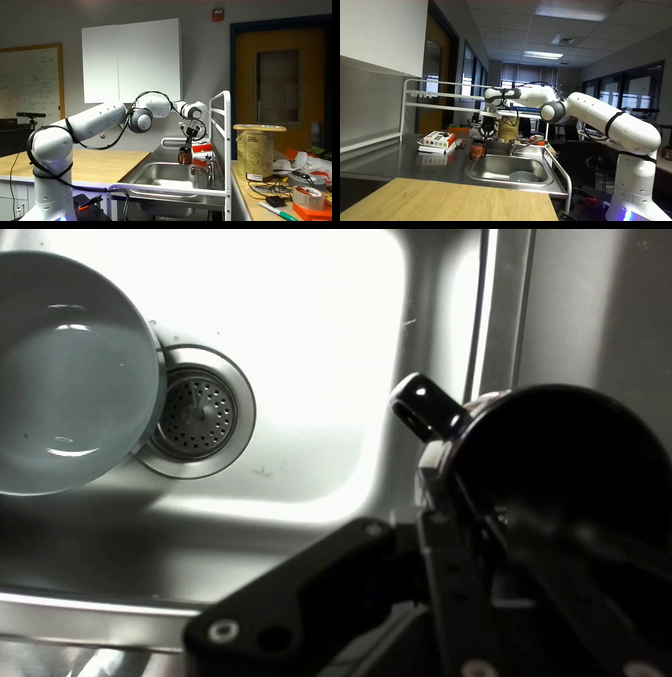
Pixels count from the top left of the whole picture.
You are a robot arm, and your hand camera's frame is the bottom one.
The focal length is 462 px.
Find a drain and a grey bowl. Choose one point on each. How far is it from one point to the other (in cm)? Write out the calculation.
Drain: at (196, 416), depth ≈ 41.3 cm
Grey bowl: at (54, 380), depth ≈ 39.8 cm
Difference across the image ≈ 12.0 cm
Depth difference = 41.3 − 39.8 = 1.5 cm
Straight-line distance = √(difference across the image² + depth difference²) = √(12.0² + 1.5²) = 12.1 cm
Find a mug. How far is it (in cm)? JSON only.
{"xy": [567, 450], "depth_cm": 19.3}
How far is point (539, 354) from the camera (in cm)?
28.9
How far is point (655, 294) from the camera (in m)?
0.291
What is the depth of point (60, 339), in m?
0.397
